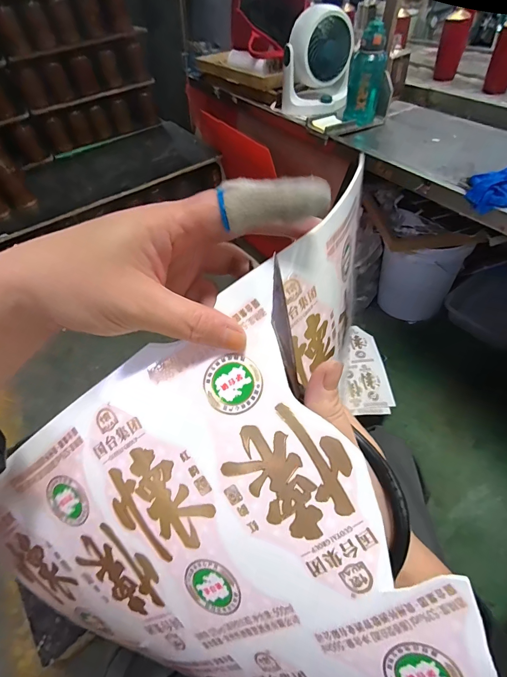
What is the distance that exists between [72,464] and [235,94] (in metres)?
1.60

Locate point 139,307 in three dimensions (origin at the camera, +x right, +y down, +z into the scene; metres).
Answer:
(-0.057, -0.016, 0.173)

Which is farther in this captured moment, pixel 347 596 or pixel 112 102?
pixel 112 102

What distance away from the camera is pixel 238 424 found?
18.9 centimetres

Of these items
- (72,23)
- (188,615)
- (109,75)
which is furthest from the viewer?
(109,75)

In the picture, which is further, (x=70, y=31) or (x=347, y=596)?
(x=70, y=31)

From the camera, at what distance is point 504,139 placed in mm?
962

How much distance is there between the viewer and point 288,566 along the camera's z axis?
7.04 inches

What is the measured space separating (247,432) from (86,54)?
200.8 centimetres

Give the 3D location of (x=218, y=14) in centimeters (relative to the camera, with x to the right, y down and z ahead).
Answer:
(-19.9, -182.2, 195.4)

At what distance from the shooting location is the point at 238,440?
188 mm

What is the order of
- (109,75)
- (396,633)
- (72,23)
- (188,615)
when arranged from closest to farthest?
1. (396,633)
2. (188,615)
3. (72,23)
4. (109,75)

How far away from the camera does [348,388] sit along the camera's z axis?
1150 mm

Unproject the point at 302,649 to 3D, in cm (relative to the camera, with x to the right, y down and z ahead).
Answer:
(2.6, 16.4, 18.3)

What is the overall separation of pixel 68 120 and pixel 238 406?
2009 mm

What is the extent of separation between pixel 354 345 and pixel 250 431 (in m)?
1.12

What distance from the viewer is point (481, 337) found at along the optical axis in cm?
139.5

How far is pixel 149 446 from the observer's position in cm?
20.1

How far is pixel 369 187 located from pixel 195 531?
4.602 feet

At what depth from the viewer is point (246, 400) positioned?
0.629 ft

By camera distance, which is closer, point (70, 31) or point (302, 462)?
point (302, 462)

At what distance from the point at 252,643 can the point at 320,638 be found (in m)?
0.04

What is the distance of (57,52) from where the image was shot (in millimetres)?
1480
